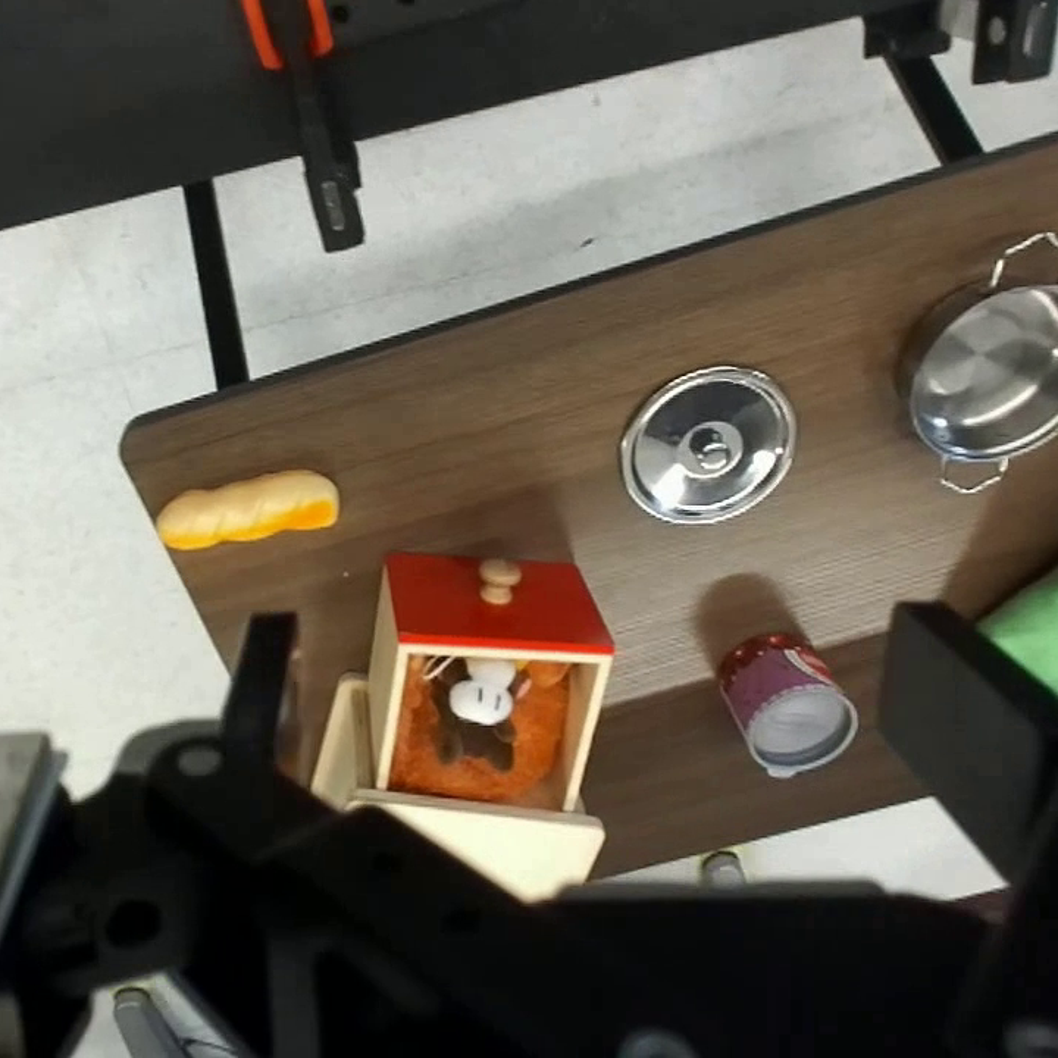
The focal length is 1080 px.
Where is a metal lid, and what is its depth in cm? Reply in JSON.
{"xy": [710, 444], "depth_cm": 60.0}
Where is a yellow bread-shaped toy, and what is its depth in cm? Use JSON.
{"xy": [249, 512], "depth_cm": 59.3}
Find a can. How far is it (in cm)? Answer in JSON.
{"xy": [786, 707], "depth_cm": 61.9}
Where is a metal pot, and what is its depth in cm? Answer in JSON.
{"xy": [1007, 369], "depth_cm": 56.5}
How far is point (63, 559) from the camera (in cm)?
150.6
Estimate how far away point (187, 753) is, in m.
0.114
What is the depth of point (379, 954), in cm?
8.1
